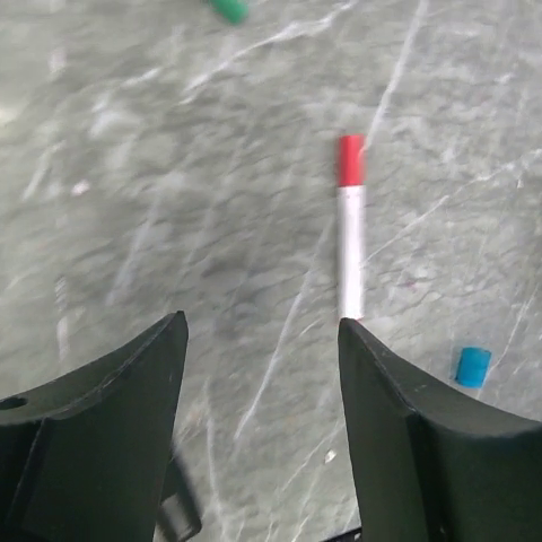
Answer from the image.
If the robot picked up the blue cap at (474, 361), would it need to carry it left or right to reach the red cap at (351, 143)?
left
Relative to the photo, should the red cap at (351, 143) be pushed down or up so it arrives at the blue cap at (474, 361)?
down
